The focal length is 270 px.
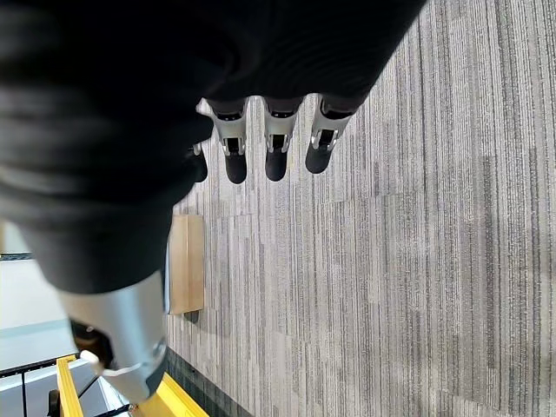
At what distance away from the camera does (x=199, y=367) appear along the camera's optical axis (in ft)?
4.007

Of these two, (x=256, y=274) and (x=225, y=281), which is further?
(x=225, y=281)

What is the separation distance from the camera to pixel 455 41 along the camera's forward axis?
1.595 ft

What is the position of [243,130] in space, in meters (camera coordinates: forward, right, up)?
(0.147, -0.011, 0.049)

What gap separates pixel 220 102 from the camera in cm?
10.4

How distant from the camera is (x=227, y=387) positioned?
1.067m

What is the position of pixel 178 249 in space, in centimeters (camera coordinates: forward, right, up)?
(110.7, -34.9, -11.3)

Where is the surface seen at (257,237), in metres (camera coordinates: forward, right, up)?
(0.892, -0.024, -0.052)

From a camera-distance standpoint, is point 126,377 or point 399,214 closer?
point 126,377

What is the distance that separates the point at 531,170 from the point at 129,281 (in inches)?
22.98

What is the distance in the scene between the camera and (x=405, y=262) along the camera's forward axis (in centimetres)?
56.7

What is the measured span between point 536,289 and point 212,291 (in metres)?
0.946

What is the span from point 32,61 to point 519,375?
667 mm

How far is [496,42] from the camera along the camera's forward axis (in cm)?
44.7

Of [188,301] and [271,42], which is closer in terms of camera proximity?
[271,42]

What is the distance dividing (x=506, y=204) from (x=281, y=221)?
0.504 metres

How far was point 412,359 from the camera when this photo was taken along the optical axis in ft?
1.869

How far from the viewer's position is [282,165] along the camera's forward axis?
0.180 m

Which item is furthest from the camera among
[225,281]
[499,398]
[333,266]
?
[225,281]

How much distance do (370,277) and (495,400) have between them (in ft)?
0.946

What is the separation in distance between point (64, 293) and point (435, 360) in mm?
661

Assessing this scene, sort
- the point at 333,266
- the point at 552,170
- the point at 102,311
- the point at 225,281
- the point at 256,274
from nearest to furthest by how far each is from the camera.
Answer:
the point at 102,311
the point at 552,170
the point at 333,266
the point at 256,274
the point at 225,281

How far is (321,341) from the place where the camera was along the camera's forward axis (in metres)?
0.730
